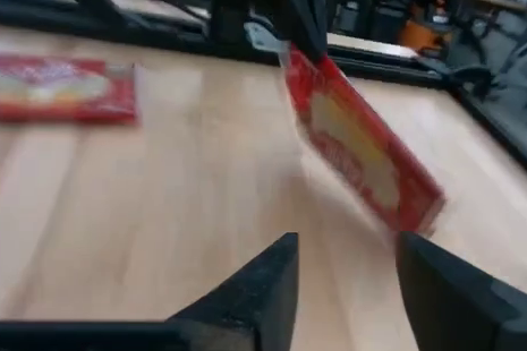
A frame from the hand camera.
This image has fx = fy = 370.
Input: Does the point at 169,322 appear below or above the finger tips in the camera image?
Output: below
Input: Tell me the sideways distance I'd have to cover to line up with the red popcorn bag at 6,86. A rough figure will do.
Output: left by 27 cm
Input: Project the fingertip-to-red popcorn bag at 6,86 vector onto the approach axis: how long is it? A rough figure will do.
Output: 22 cm
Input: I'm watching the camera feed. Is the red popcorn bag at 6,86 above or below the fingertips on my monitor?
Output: above
